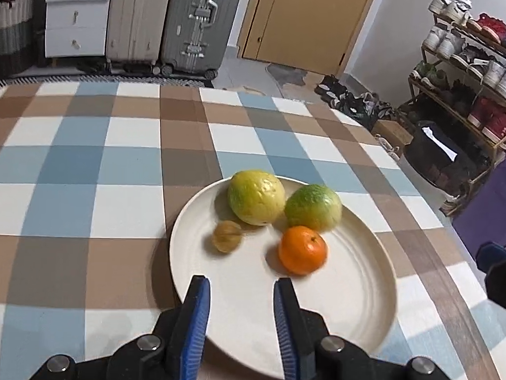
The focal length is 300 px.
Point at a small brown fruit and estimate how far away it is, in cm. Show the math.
Position in the image: (227, 236)
Edges: (219, 252), (234, 222)
Span in pixels = √((234 - 219)² + (252 - 222)²) = 34 px
Real span ≈ 2.7 cm
Distance from the camera = focal length · real span / span in pixels = 300 · 2.7 / 34 = 23.8 cm
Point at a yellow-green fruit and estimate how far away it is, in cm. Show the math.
Position in the image: (255, 197)
Edges: (227, 190), (285, 205)
Span in pixels = √((285 - 227)² + (205 - 190)²) = 60 px
Real span ≈ 5.2 cm
Distance from the camera = focal length · real span / span in pixels = 300 · 5.2 / 60 = 26.0 cm
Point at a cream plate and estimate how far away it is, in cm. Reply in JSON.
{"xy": [355, 307], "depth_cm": 24.4}
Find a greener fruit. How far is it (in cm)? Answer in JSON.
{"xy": [314, 208], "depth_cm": 26.0}
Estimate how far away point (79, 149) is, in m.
0.298
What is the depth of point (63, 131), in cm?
31.1
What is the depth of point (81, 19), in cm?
117.8
